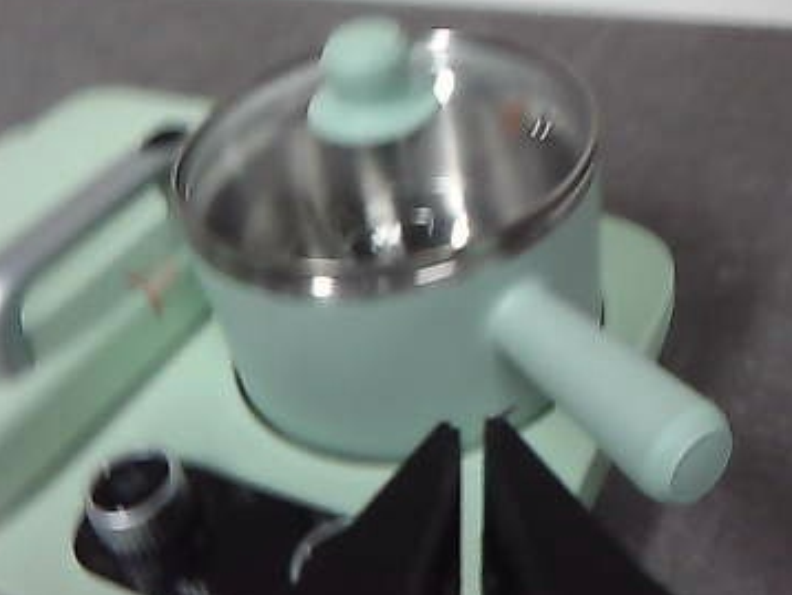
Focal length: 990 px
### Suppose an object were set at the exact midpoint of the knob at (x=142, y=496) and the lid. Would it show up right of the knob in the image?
yes

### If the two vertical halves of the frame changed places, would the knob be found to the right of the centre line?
yes

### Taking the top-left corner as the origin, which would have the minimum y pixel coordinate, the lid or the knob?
the lid

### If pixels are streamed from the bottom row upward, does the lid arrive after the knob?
yes

